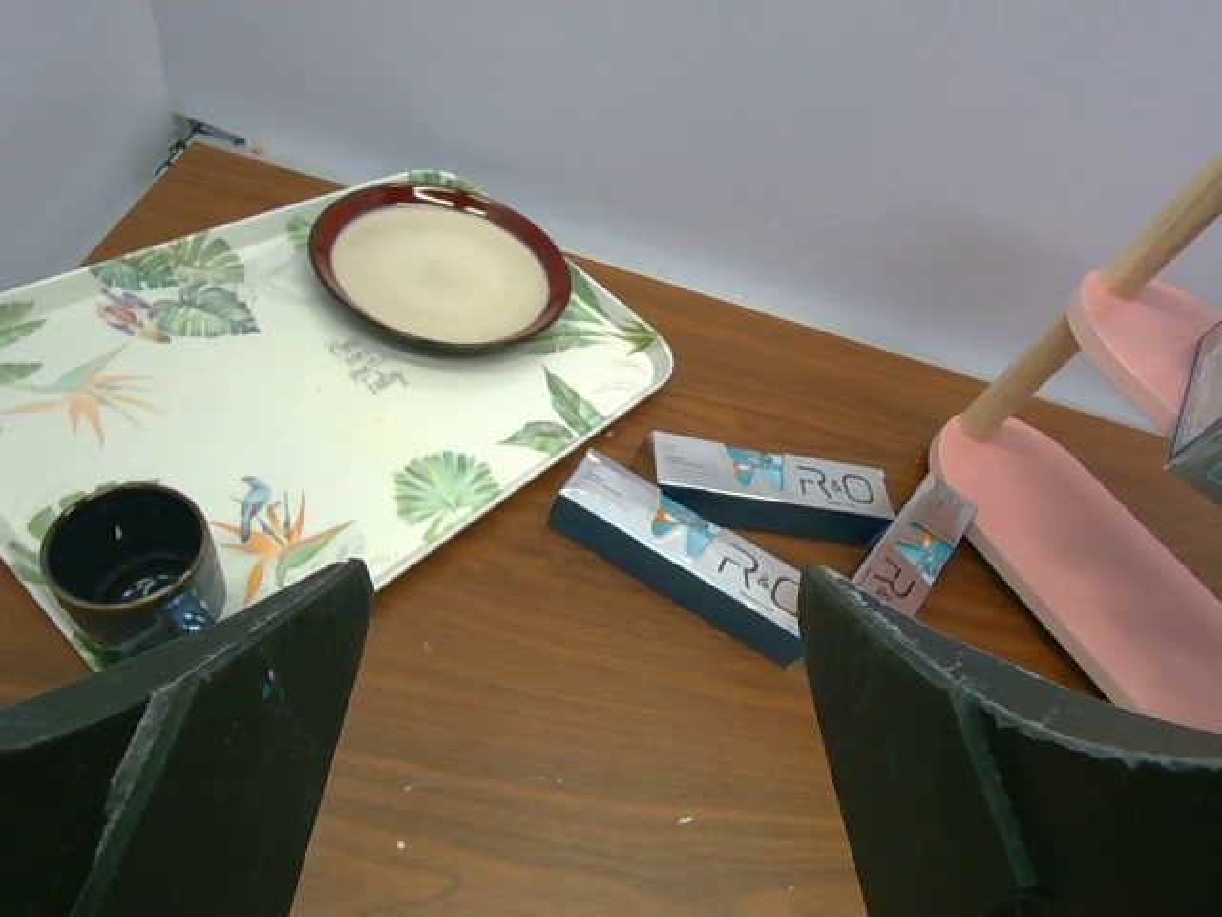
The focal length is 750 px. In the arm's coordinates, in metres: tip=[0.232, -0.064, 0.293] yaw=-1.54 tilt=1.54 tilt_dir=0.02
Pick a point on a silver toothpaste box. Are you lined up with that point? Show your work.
Silver toothpaste box: at (732, 583)
Where the gripper would land, going straight down: (436, 879)
Gap right in the picture ≈ 0.155 m
Gap up in the picture ≈ 0.166 m
Picture right, in the arm's axes = (cos(yaw), sin(yaw)) = (cos(-1.54), sin(-1.54)) = (0.031, -1.000)
Picture up, in the arm's axes = (-sin(yaw), cos(yaw)) = (1.000, 0.031)
Move = gap right · picture right + gap up · picture up = 0.155 · (0.031, -1.000) + 0.166 · (1.000, 0.031) = (0.171, -0.150) m
Target = tip + move = (0.232, -0.064) + (0.171, -0.150) = (0.403, -0.214) m
Length of the move = √(0.171² + (-0.150)²) = 0.227 m
Lined up (within 0.02 m)? 0.227 ≥ 0.02, so no
